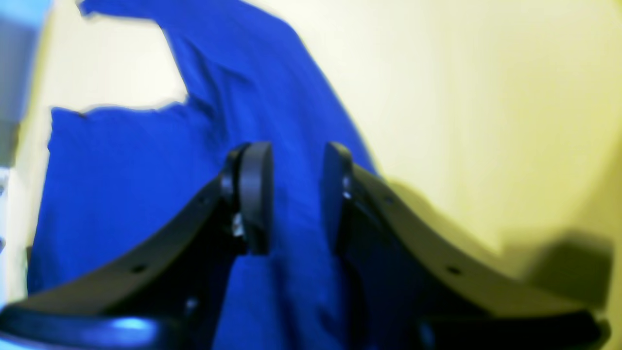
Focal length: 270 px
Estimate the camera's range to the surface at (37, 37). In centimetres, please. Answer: 49.8 cm
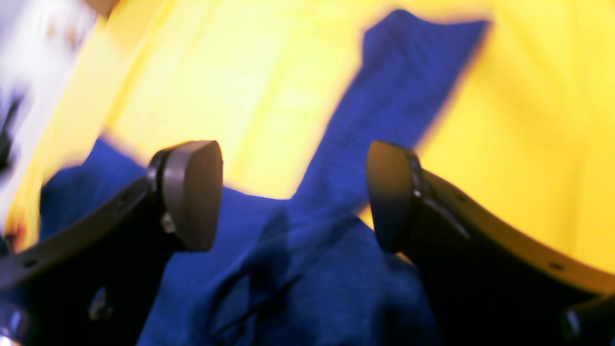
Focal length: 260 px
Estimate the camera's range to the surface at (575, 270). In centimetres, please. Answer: 4.8 cm
